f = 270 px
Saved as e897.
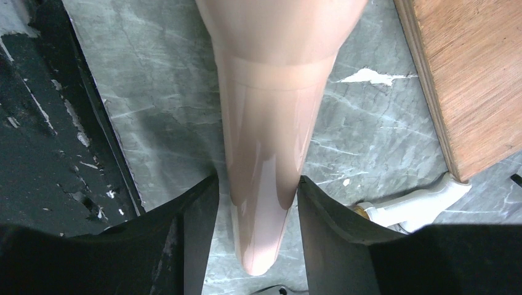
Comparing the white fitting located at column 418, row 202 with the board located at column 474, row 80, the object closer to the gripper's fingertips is the board.
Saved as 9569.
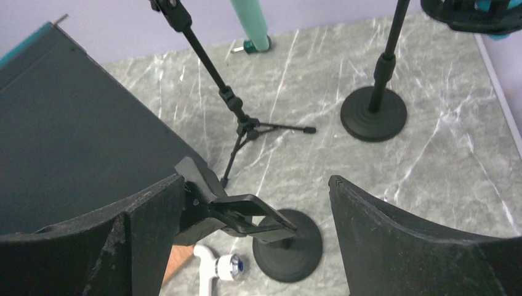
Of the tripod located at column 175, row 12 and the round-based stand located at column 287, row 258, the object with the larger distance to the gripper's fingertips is the round-based stand.
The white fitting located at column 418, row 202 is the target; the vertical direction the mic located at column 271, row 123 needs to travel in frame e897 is down.
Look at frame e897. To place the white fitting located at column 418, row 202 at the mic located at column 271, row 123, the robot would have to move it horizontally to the left in the image.
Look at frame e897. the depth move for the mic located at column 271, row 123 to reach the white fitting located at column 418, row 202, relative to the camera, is farther
